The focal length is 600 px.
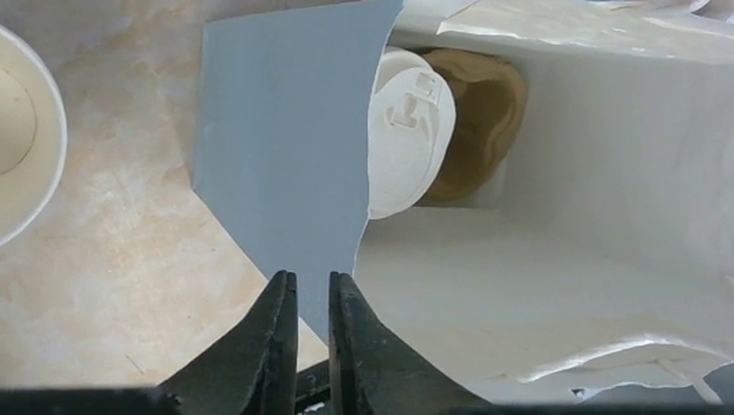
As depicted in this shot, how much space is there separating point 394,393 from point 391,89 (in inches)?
9.87

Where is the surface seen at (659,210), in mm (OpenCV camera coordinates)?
(146, 1, 315)

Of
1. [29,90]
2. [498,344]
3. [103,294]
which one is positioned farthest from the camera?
[103,294]

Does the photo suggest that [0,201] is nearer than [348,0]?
Yes

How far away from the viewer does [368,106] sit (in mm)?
156

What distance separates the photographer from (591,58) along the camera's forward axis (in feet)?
1.146

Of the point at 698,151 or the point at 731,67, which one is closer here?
the point at 731,67

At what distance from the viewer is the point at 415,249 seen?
1.137 ft

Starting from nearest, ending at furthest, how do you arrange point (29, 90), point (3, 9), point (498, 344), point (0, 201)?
point (498, 344) → point (0, 201) → point (29, 90) → point (3, 9)

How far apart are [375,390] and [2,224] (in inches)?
8.16

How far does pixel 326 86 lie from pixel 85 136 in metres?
0.243

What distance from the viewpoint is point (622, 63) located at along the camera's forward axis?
1.089ft

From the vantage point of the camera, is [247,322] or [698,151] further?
[698,151]

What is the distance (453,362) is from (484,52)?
0.253 m

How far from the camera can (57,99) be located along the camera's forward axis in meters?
0.209

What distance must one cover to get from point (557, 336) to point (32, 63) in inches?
8.87

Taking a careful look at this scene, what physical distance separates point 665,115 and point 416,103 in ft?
0.402

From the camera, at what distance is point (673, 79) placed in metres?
0.304

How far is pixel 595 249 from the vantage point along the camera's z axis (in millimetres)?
349

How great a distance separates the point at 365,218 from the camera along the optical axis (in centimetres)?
15.7

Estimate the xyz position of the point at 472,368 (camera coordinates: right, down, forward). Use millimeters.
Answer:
(37, 57, 217)

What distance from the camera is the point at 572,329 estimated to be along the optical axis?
9.91 inches

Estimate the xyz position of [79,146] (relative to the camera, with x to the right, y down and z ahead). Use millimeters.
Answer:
(-180, -38, 359)
